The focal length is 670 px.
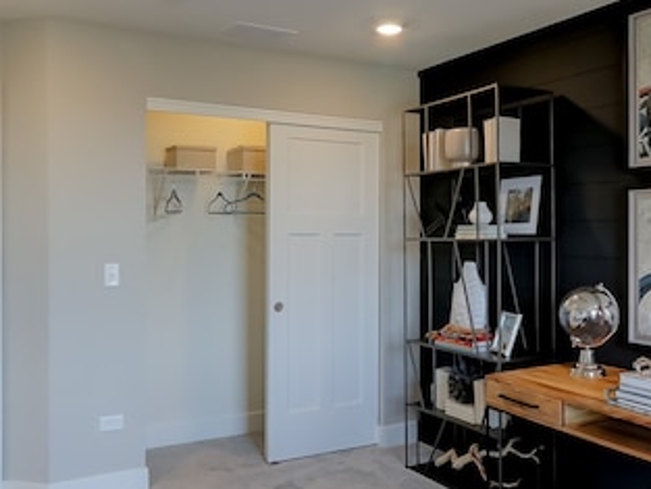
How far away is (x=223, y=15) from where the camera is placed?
326cm

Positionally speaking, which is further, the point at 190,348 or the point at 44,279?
the point at 190,348

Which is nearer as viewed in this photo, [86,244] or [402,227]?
[86,244]

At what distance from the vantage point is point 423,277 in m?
4.38

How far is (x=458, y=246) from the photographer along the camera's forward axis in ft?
13.0

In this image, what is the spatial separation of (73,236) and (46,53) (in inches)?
35.9

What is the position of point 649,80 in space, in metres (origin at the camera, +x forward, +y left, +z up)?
(2.83, -1.40, 0.71)

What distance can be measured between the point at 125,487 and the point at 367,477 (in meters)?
1.29

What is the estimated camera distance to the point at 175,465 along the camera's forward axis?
399 centimetres

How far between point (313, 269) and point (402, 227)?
671 millimetres

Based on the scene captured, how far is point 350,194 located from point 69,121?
1.67m

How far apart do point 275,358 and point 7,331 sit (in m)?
1.44

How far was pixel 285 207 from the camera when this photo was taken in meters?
4.02

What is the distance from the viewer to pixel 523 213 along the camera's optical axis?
344cm

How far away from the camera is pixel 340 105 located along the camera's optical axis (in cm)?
413

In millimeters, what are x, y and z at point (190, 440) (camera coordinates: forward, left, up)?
(4441, 882, -1284)

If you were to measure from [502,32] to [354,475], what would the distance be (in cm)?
256

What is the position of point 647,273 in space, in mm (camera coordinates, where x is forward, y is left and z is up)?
(2845, -1400, -126)

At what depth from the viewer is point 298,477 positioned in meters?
3.76

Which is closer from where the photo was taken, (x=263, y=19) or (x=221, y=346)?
(x=263, y=19)

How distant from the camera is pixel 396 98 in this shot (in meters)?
4.32
